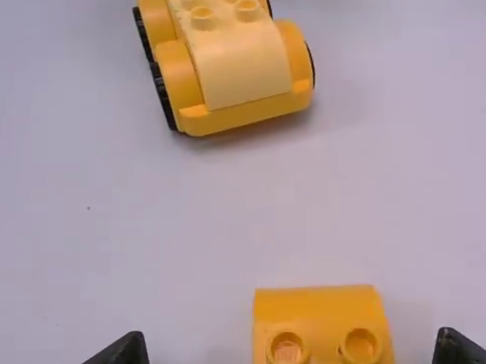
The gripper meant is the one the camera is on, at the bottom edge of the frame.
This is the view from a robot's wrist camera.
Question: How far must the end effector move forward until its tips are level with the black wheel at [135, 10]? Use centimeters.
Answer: Estimated 11.8 cm.

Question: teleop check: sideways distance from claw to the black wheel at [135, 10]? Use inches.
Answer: Roughly 2.7 in left for the black wheel at [135, 10].

